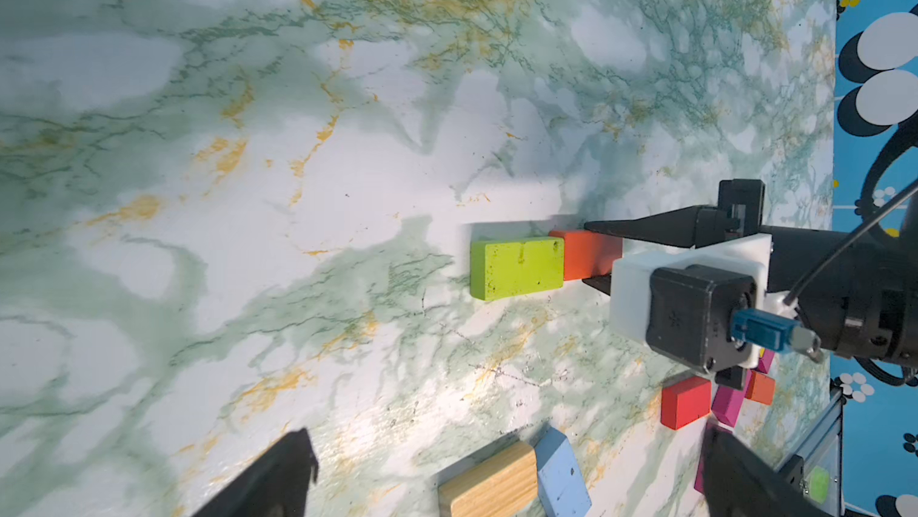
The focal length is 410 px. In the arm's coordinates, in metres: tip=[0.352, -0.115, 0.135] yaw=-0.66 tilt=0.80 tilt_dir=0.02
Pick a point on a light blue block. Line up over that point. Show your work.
Light blue block: at (562, 491)
Where the gripper would land: (337, 340)
Error right in the image ≈ 0.140 m
Error up in the image ≈ -0.113 m
Image right, in the arm's axes = (cos(yaw), sin(yaw)) = (cos(-0.66), sin(-0.66)) = (0.790, -0.613)
Image up, in the arm's axes = (-sin(yaw), cos(yaw)) = (0.613, 0.790)
Move = error right × image right + error up × image up = 0.140 × (0.790, -0.613) + (-0.113) × (0.613, 0.790) = (0.041, -0.175) m
Goal = tip + move = (0.352, -0.115) + (0.041, -0.175) = (0.393, -0.290) m
Distance to move = √(0.041² + (-0.175)²) = 0.180 m
Already lined up (within 0.02 m)? 0.180 ≥ 0.02, so no
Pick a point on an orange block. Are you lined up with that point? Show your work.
Orange block: at (591, 249)
Where the gripper would land: (337, 340)
Error right in the image ≈ 0.158 m
Error up in the image ≈ 0.034 m
Image right, in the arm's axes = (cos(yaw), sin(yaw)) = (cos(-0.66), sin(-0.66)) = (0.790, -0.613)
Image up, in the arm's axes = (-sin(yaw), cos(yaw)) = (0.613, 0.790)
Move = error right × image right + error up × image up = 0.158 × (0.790, -0.613) + 0.034 × (0.613, 0.790) = (0.146, -0.070) m
Goal = tip + move = (0.352, -0.115) + (0.146, -0.070) = (0.498, -0.185) m
Distance to move = √(0.146² + (-0.070)²) = 0.162 m
Lined up (within 0.02 m)? 0.162 ≥ 0.02, so no
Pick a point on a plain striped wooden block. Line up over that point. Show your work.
Plain striped wooden block: at (490, 491)
Where the gripper would land: (337, 340)
Error right in the image ≈ 0.081 m
Error up in the image ≈ -0.091 m
Image right, in the arm's axes = (cos(yaw), sin(yaw)) = (cos(-0.66), sin(-0.66)) = (0.790, -0.613)
Image up, in the arm's axes = (-sin(yaw), cos(yaw)) = (0.613, 0.790)
Move = error right × image right + error up × image up = 0.081 × (0.790, -0.613) + (-0.091) × (0.613, 0.790) = (0.008, -0.122) m
Goal = tip + move = (0.352, -0.115) + (0.008, -0.122) = (0.360, -0.237) m
Distance to move = √(0.008² + (-0.122)²) = 0.122 m
Already lined up (within 0.02 m)? 0.122 ≥ 0.02, so no
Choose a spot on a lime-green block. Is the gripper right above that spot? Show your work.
Lime-green block: at (514, 266)
Where the gripper would land: (337, 340)
Error right in the image ≈ 0.093 m
Error up in the image ≈ 0.028 m
Image right, in the arm's axes = (cos(yaw), sin(yaw)) = (cos(-0.66), sin(-0.66)) = (0.790, -0.613)
Image up, in the arm's axes = (-sin(yaw), cos(yaw)) = (0.613, 0.790)
Move = error right × image right + error up × image up = 0.093 × (0.790, -0.613) + 0.028 × (0.613, 0.790) = (0.091, -0.035) m
Goal = tip + move = (0.352, -0.115) + (0.091, -0.035) = (0.443, -0.150) m
Distance to move = √(0.091² + (-0.035)²) = 0.097 m
Lined up (within 0.02 m)? 0.097 ≥ 0.02, so no
